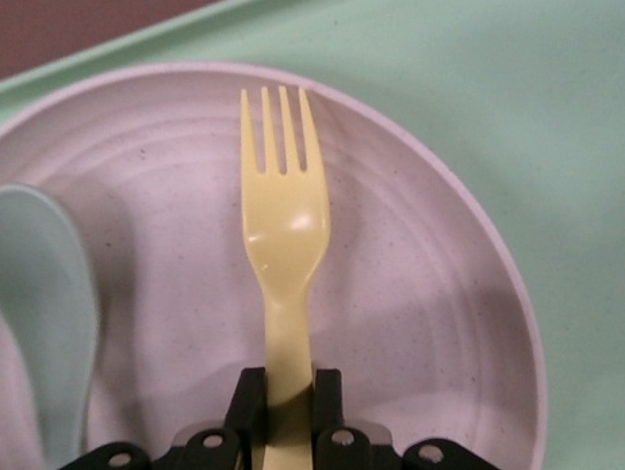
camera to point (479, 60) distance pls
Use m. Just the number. 0.159
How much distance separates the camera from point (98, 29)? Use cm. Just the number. 17.1
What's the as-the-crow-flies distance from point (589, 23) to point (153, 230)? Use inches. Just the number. 6.0
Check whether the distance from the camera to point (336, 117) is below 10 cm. No.
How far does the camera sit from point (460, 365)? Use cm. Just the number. 17.0
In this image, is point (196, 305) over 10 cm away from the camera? Yes.
